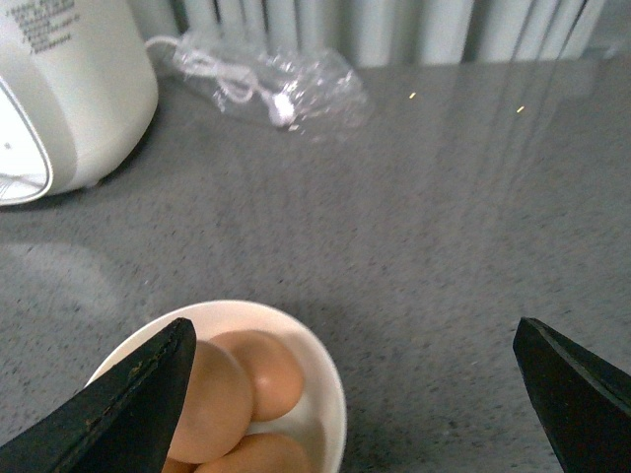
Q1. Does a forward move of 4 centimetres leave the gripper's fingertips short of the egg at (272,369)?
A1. yes

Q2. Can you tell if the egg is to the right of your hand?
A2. no

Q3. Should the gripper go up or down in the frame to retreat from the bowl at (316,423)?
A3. up

